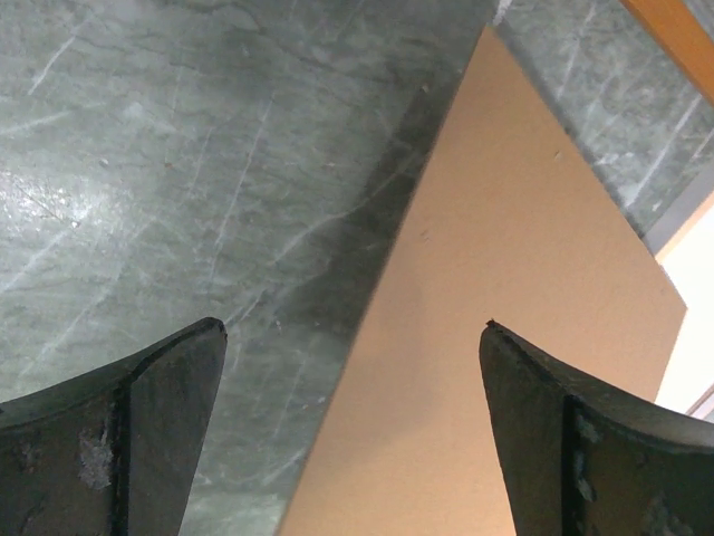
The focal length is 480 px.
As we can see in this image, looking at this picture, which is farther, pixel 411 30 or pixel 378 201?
pixel 378 201

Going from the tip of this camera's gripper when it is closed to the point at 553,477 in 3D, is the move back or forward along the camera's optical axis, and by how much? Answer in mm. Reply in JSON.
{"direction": "back", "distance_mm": 62}

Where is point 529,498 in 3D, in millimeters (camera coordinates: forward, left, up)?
(101, -37, -49)

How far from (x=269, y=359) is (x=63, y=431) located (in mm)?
254

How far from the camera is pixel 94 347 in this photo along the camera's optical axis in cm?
27.5

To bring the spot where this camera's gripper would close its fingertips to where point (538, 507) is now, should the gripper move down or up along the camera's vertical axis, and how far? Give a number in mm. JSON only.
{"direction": "down", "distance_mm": 30}

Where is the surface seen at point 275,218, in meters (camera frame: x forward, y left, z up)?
(0.274, 0.046, 0.028)

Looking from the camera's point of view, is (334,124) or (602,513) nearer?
(602,513)

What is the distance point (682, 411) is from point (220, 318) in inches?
24.24

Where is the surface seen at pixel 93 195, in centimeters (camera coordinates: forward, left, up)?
(23.4, 12.7, 3.5)

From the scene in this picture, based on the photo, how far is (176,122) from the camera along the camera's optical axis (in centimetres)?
23.1

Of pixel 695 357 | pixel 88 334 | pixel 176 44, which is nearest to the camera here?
pixel 176 44

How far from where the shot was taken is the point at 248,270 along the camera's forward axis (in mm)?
284

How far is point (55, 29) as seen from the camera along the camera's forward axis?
0.20 m

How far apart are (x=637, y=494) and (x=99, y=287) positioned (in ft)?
0.86

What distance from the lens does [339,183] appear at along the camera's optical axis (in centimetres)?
27.7

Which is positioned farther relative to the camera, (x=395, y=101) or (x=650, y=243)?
(x=650, y=243)

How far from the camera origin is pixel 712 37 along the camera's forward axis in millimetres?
316

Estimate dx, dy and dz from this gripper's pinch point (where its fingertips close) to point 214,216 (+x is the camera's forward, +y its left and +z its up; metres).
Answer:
(0.111, 0.074, 0.046)

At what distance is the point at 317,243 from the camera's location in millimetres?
291

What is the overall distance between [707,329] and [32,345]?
62.4 centimetres

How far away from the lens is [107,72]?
0.691 ft

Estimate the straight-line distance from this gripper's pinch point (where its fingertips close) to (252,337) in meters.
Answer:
0.17

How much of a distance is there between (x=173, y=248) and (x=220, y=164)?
53mm

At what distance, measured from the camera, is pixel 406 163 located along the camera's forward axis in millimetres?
285

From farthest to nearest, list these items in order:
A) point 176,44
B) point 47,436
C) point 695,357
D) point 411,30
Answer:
point 695,357 > point 411,30 > point 176,44 > point 47,436

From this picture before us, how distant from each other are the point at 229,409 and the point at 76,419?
27.1 cm
